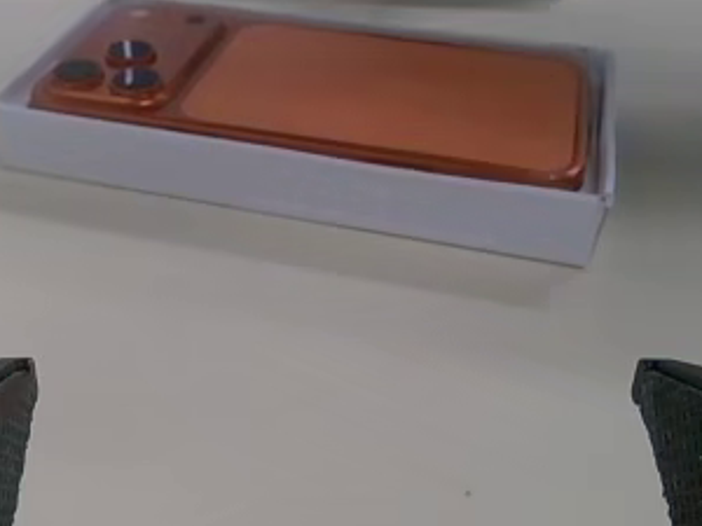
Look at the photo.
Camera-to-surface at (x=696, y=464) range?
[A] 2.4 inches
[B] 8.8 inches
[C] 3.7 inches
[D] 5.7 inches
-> C
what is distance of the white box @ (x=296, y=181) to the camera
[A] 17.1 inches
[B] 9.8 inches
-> B
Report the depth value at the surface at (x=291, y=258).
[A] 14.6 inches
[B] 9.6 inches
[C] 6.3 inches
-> B
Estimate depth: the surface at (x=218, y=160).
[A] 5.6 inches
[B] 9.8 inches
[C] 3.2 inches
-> B
